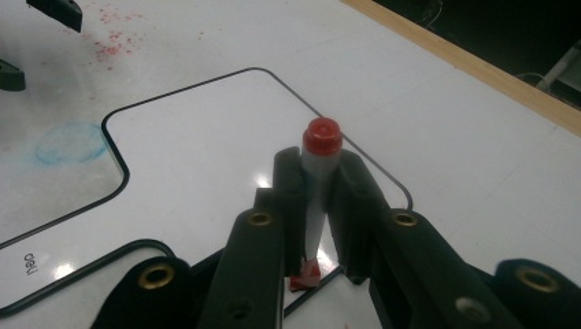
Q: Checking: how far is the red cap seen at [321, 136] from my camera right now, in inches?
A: About 3.3 inches.
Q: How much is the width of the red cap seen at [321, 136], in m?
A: Something like 0.011 metres.
